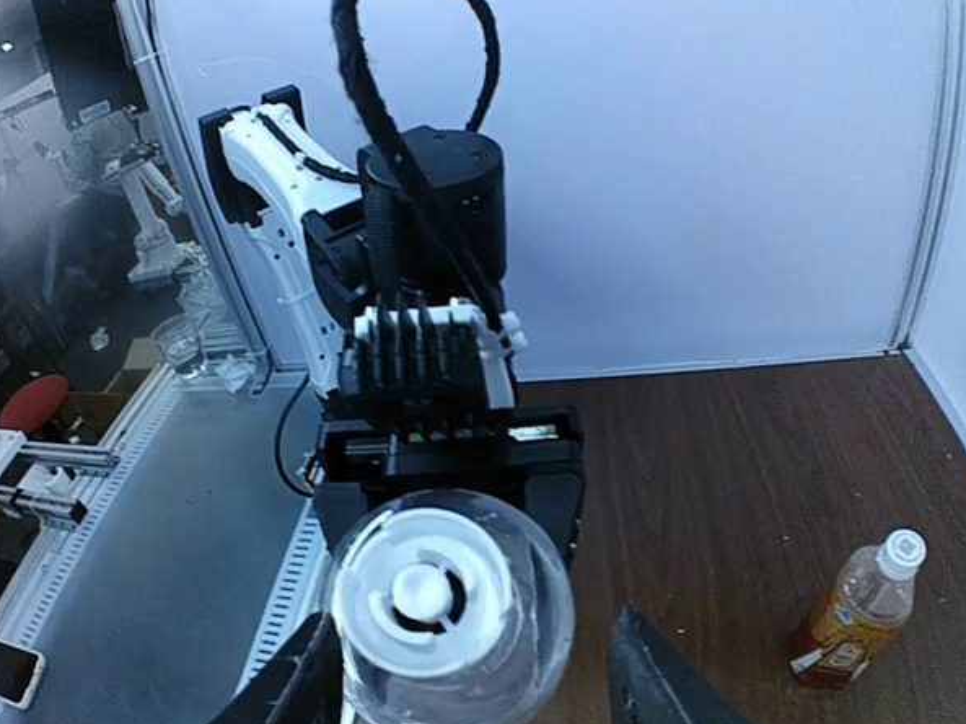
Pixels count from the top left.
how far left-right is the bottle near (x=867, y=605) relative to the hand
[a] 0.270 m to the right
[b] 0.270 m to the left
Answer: a
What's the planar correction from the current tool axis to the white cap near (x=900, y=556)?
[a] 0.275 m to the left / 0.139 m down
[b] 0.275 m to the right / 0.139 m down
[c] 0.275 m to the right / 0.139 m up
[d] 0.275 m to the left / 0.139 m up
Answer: b
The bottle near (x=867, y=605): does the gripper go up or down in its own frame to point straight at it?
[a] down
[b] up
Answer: a
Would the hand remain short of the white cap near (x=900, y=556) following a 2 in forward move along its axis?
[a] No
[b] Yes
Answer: b
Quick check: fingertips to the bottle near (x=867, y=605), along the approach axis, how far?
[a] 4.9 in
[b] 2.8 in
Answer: a
